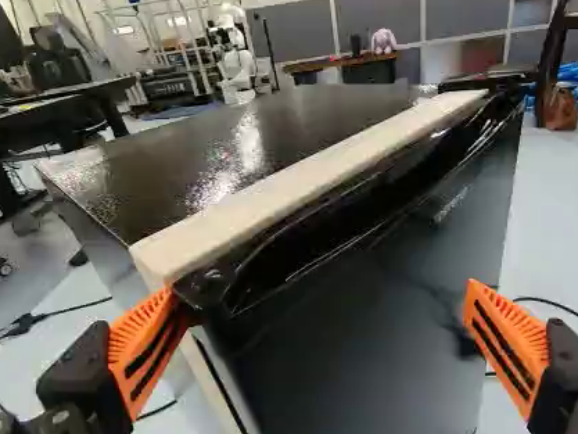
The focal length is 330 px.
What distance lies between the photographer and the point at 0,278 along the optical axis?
1977 millimetres

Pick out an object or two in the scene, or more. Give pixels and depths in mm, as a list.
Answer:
- broad dark door (354, 393): 259 mm

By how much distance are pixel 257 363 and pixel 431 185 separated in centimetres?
19.0

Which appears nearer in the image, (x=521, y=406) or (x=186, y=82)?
(x=521, y=406)

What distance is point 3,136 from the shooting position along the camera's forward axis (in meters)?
1.513

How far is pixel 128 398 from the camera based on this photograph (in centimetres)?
12.5

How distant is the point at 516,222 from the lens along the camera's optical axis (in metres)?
1.464

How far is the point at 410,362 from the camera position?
1.077ft

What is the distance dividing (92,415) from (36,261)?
7.864 ft

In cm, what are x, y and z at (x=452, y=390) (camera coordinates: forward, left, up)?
(47.2, -24.8, -26.4)

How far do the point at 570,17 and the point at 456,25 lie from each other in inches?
44.00

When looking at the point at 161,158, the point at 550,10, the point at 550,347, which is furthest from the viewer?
the point at 550,10

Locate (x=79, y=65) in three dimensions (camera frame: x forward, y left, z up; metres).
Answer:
(2.761, 1.598, 1.164)

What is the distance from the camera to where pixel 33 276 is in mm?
1917

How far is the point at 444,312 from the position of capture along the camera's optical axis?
36.1 cm

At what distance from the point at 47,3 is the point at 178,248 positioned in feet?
25.312

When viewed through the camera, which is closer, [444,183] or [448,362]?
[444,183]

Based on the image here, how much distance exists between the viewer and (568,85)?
2625 mm
